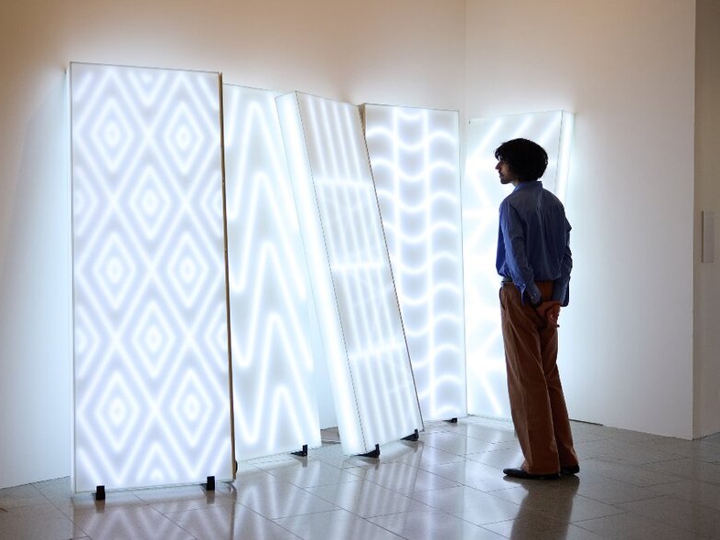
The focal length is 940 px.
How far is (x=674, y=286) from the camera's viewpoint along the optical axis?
5320mm

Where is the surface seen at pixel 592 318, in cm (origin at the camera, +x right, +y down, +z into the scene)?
(142, 30, 573)

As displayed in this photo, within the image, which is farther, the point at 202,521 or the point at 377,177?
the point at 377,177

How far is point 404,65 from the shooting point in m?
6.07

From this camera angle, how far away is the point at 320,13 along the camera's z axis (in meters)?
5.59

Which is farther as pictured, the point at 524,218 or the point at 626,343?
the point at 626,343

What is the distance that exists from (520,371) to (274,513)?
134 centimetres

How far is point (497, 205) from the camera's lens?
19.3 ft

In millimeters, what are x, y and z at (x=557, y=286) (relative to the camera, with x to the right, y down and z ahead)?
(943, 81, 4489)

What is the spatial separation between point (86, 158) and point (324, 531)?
1949 mm

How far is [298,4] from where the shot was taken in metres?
5.48

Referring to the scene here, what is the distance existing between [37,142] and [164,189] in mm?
660

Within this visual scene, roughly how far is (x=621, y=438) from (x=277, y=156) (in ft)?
8.17

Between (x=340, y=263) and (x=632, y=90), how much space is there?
2032mm

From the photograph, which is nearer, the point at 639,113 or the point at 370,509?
the point at 370,509

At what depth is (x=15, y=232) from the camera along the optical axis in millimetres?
4378

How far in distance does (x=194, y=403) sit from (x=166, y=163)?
111 centimetres

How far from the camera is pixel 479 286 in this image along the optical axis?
5977mm

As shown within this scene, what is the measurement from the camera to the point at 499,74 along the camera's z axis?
6.19 m

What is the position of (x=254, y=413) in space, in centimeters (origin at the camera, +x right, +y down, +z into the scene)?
(-53, 73, 479)

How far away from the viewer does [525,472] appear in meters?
4.45
